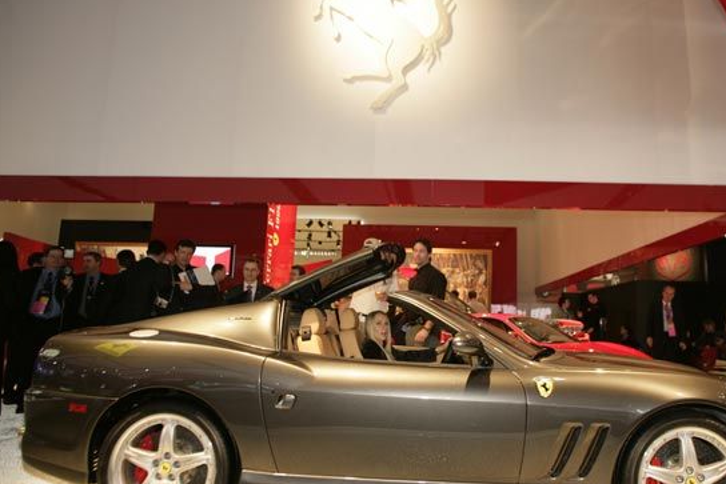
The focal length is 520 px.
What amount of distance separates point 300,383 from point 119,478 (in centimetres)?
88

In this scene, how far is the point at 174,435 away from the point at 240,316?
0.58 m

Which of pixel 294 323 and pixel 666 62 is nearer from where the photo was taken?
pixel 294 323

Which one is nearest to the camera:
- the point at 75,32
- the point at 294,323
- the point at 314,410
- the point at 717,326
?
the point at 314,410

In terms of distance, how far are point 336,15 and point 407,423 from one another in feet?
14.2

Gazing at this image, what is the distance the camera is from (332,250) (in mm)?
10935

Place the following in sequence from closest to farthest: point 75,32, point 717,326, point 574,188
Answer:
point 574,188
point 75,32
point 717,326

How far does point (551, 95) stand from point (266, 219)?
3654 mm

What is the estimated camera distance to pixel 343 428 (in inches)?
83.5

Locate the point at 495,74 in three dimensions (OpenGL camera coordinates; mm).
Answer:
(1273, 1597, -4871)

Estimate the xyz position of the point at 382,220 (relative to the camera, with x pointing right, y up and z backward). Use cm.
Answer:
(42, 42, -1049)

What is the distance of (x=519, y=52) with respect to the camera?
4.87 m

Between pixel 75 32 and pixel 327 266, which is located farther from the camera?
pixel 75 32

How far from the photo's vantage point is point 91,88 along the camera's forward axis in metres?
5.40

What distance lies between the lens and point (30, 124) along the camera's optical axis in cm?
541

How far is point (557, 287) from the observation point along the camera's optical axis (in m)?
11.4

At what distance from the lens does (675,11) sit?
4.82 metres

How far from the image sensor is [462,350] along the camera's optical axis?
80.5 inches

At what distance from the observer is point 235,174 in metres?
5.02

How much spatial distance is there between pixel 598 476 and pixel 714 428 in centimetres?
53

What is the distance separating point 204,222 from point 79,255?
19.5 feet

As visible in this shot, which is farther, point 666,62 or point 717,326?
point 717,326

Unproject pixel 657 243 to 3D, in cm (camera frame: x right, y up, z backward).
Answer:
(393, -2, -653)
